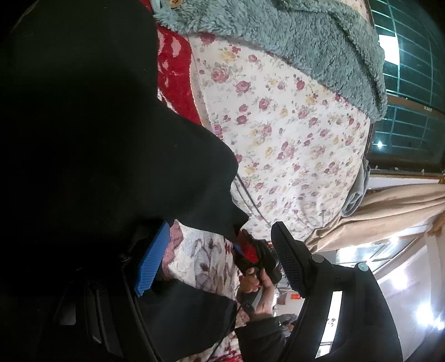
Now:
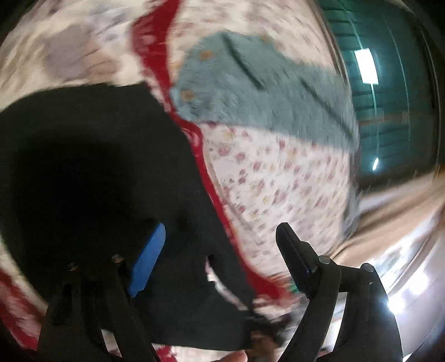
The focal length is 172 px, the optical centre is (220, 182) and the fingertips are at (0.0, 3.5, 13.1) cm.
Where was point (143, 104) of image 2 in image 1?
out of view
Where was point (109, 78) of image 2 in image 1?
out of view
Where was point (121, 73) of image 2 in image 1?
out of view
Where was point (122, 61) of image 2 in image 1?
out of view
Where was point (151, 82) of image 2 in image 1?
out of view
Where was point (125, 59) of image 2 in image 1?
out of view
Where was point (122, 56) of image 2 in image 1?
out of view
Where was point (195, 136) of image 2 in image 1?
[178, 47]
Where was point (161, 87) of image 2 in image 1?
out of view
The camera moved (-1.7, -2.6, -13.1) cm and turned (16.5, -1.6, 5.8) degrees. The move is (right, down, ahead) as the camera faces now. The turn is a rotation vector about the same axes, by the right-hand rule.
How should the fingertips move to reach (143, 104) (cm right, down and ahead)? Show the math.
Match in image 1: out of view, so can't triangulate
Estimated depth ≈ 17.0 cm
Right of the camera ≈ -9.0 cm
Down from the camera ≈ -9.0 cm
Offset = (right, down, depth) − fingertips = (-9.0, -9.0, 17.0) − (0.0, 3.5, 13.1) = (-9.0, -12.5, 3.9) cm
Between the fingers? no
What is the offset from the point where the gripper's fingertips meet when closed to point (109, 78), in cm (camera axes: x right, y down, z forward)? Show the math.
Match in image 1: out of view, so can't triangulate
Estimated depth ≈ 14.1 cm
Right of the camera ≈ -12.9 cm
Down from the camera ≈ -12.0 cm
Offset = (right, down, depth) − fingertips = (-12.9, -12.0, 14.1) − (0.0, 3.5, 13.1) = (-12.9, -15.5, 1.0) cm
Between the fingers? no
